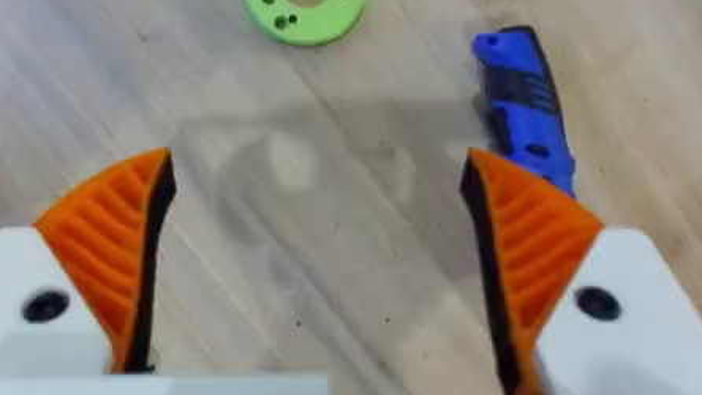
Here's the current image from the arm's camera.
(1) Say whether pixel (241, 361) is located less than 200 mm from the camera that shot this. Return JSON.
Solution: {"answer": false}
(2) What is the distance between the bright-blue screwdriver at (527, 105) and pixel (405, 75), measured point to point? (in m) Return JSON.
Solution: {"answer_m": 0.089}
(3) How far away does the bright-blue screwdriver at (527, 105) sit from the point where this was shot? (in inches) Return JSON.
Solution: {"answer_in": 16.0}
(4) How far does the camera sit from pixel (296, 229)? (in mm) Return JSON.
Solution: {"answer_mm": 444}
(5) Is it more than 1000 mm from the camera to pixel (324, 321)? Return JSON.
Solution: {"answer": false}
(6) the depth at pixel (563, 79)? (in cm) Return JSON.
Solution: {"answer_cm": 44.5}
